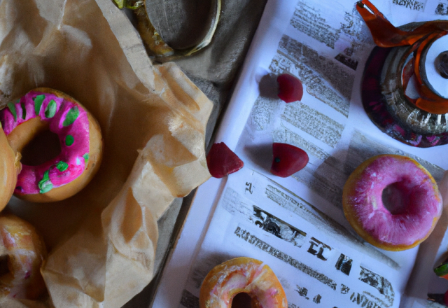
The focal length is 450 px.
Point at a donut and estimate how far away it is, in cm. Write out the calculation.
Pixel: (400, 201)
Edges: (349, 176), (433, 227)
Size in pixels = √((433 - 349)² + (227 - 176)²) = 98 px
Real size ≈ 8.4 cm
Distance from the camera = focal length × real size / size in pixels = 450 × 8.4 / 98 = 38.6 cm
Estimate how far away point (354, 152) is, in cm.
41.5
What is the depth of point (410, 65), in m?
0.38
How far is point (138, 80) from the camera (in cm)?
30.3
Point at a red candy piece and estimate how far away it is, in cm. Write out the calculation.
Pixel: (288, 159)
Edges: (272, 162), (307, 156)
Size in pixels = √((307 - 272)² + (162 - 156)²) = 36 px
Real size ≈ 3.1 cm
Distance from the camera = focal length × real size / size in pixels = 450 × 3.1 / 36 = 38.8 cm
